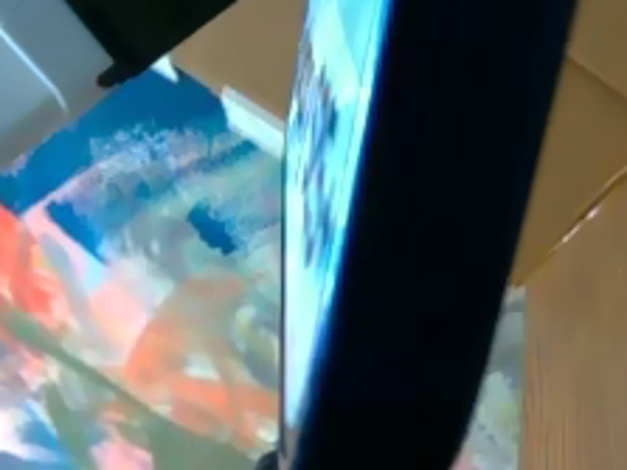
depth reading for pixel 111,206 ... 97.8 cm.
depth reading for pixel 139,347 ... 109.2 cm.
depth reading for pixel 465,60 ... 6.2 cm.
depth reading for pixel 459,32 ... 6.1 cm.
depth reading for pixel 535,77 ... 6.2 cm.
